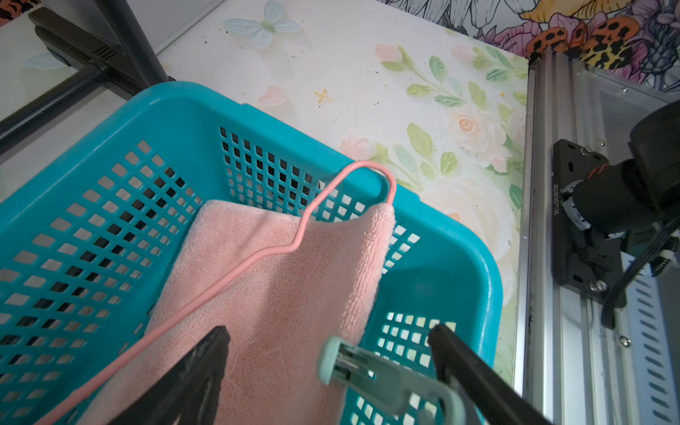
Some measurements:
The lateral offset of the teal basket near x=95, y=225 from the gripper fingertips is 6.3 inches to the left.
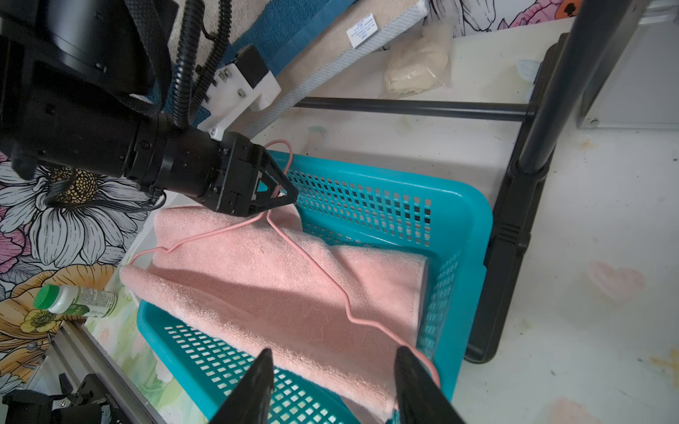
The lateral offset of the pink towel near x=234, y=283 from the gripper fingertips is 5.1 inches to the left.
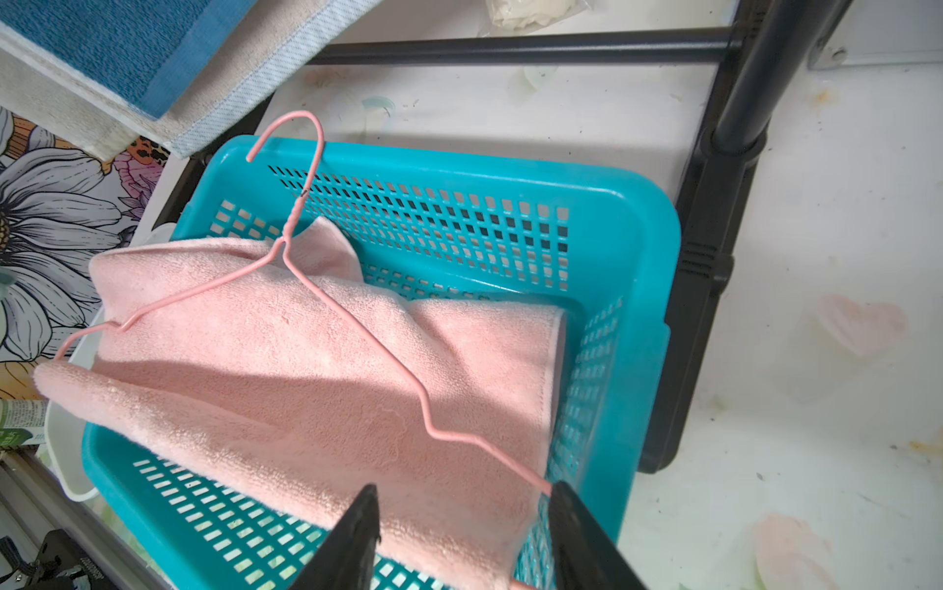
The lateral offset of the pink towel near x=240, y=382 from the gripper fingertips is 6.7 inches to the left.
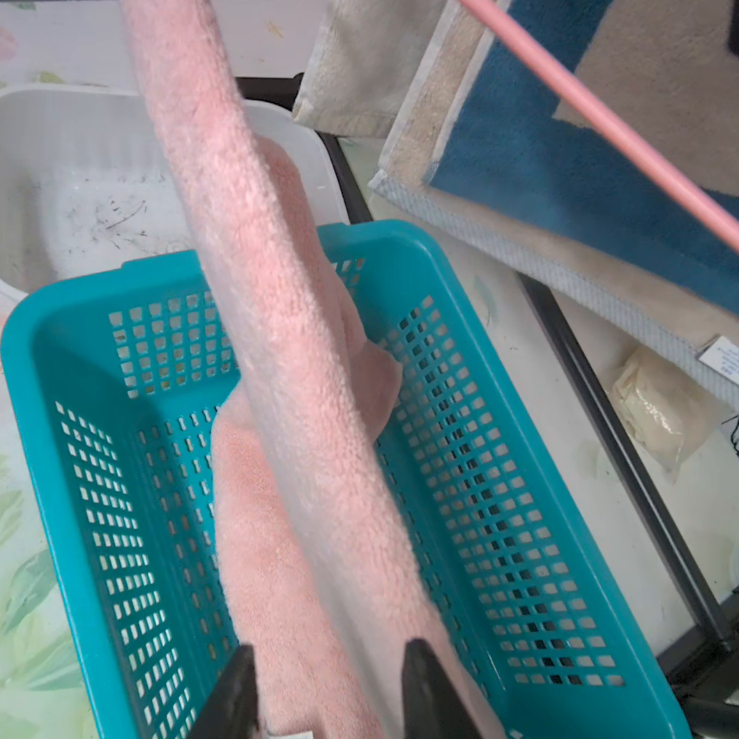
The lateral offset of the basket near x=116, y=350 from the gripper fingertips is 4.9 inches to the left.
